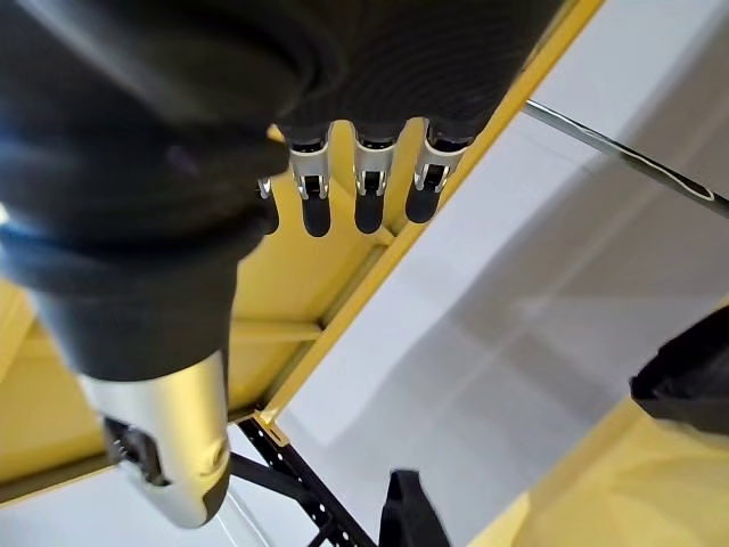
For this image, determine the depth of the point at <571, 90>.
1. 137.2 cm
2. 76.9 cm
2.
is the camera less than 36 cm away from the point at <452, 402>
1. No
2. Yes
1.
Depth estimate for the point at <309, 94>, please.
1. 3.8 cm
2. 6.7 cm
2.
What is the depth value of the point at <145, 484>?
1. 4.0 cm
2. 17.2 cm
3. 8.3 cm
3.
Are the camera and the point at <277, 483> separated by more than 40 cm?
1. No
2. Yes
2.
